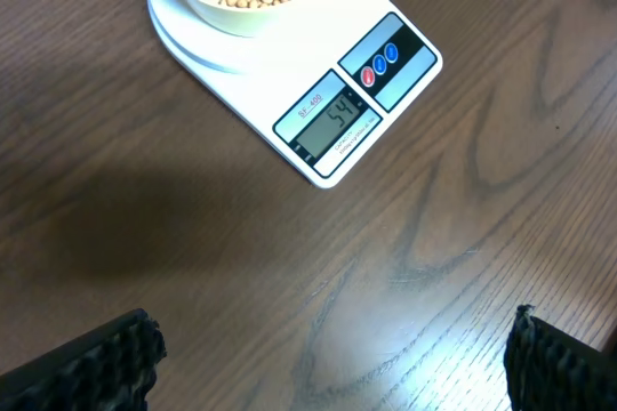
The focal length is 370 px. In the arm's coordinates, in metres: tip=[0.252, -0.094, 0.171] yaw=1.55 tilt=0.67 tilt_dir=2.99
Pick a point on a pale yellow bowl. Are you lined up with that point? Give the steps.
Pale yellow bowl: at (243, 22)
Where the gripper would land if lowered straight down: (307, 304)
Offset right in the picture ≈ -0.048 m
Offset up in the picture ≈ 0.177 m
Picture right, in the arm's axes = (cos(yaw), sin(yaw)) = (cos(1.55), sin(1.55)) = (0.021, 1.000)
Picture up, in the arm's axes = (-sin(yaw), cos(yaw)) = (-1.000, 0.021)
Move = offset right · picture right + offset up · picture up = -0.048 · (0.021, 1.000) + 0.177 · (-1.000, 0.021) = (-0.178, -0.044) m
Target = tip + move = (0.252, -0.094) + (-0.178, -0.044) = (0.074, -0.138) m
Length of the move = √((-0.178)² + (-0.044)²) = 0.183 m
Lined up (within 0.02 m)? 0.183 ≥ 0.02, so no
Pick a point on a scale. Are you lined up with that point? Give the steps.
Scale: at (319, 80)
Where the gripper would land if lowered straight down: (307, 304)
Offset right in the picture ≈ 0.004 m
Offset up in the picture ≈ 0.164 m
Picture right, in the arm's axes = (cos(yaw), sin(yaw)) = (cos(1.55), sin(1.55)) = (0.021, 1.000)
Picture up, in the arm's axes = (-sin(yaw), cos(yaw)) = (-1.000, 0.021)
Move = offset right · picture right + offset up · picture up = 0.004 · (0.021, 1.000) + 0.164 · (-1.000, 0.021) = (-0.164, 0.007) m
Target = tip + move = (0.252, -0.094) + (-0.164, 0.007) = (0.088, -0.087) m
Length of the move = √((-0.164)² + 0.007²) = 0.164 m
Lined up (within 0.02 m)? 0.164 ≥ 0.02, so no
